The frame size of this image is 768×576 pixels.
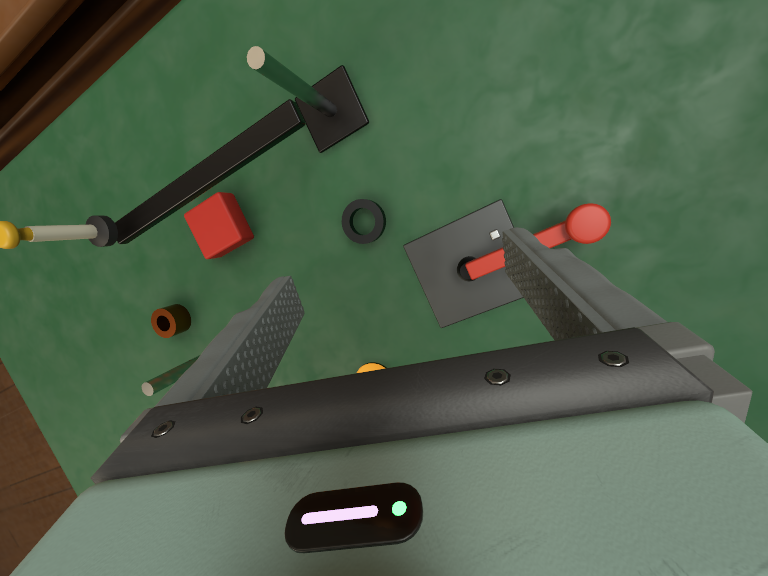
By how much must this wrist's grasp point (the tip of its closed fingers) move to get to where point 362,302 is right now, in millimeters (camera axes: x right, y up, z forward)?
(-34, -26, 258)

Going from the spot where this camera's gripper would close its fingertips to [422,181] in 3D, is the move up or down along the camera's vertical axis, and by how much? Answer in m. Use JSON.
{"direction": "up", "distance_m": 0.113}

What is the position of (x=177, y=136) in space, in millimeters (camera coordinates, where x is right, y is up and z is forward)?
(-276, 202, 467)

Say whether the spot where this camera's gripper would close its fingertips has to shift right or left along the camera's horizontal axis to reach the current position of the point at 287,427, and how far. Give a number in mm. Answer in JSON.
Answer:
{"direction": "left", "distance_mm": 26}

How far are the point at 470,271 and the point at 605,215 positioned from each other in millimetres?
127

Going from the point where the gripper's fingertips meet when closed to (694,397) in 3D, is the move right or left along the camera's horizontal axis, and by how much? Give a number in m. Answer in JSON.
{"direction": "right", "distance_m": 0.041}

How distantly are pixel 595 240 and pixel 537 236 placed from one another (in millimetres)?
48

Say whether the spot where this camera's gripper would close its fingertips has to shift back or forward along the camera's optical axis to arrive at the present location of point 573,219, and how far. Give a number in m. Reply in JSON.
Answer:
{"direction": "forward", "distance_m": 0.129}

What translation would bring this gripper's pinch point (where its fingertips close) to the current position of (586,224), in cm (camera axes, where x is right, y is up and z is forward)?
(17.4, 5.0, 12.7)

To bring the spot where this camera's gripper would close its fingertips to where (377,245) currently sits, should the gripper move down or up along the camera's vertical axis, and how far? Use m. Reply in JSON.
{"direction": "up", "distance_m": 0.044}

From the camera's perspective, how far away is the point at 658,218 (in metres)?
0.343

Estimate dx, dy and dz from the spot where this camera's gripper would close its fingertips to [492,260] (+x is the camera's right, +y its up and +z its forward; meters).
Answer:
(0.102, 0.020, 0.166)

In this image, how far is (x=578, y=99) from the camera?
0.341 meters

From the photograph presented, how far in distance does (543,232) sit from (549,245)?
0.045ft

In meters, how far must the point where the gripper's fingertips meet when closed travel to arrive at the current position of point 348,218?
0.246

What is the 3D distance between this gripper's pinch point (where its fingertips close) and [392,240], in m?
0.238

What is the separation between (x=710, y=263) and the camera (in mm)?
339

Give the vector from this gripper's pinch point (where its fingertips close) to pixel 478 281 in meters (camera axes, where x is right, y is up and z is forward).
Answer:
(0.100, 0.000, 0.211)

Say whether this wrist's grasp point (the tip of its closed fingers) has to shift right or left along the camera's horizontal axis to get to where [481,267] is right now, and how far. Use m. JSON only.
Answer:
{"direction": "right", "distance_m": 0.092}

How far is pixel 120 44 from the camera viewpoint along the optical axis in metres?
0.624
